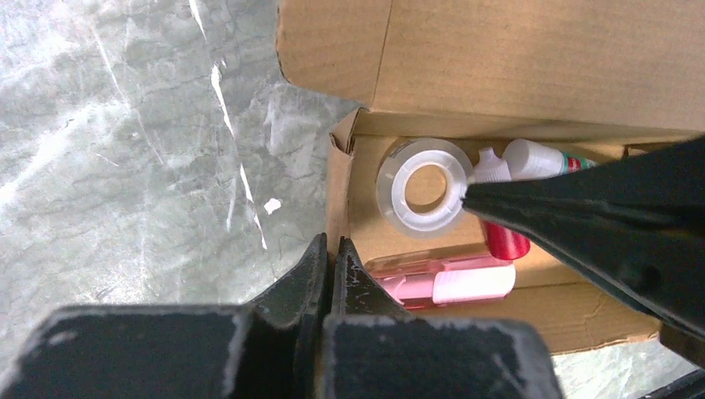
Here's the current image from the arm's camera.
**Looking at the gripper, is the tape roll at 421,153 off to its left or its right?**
I'd say right.

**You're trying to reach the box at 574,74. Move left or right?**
I'm going with right.

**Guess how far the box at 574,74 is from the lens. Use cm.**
It's about 11.9 centimeters away.

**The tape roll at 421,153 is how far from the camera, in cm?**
16.3 centimeters or so.

